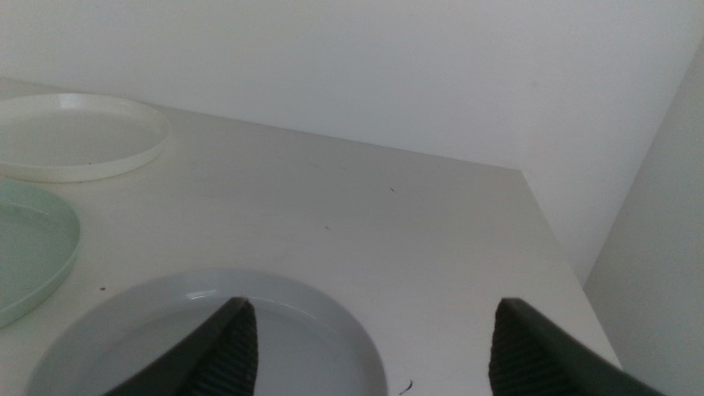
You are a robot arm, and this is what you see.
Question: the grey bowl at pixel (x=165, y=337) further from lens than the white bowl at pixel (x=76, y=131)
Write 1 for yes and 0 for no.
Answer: 0

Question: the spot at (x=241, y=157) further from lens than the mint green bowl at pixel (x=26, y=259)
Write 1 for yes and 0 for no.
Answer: 1

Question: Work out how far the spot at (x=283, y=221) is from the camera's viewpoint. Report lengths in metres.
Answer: 0.450 m.

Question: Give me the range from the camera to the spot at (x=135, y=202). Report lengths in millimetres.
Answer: 439 mm.

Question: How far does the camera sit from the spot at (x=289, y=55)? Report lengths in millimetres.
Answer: 607 mm.

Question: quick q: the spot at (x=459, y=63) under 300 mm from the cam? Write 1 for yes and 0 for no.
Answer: 0

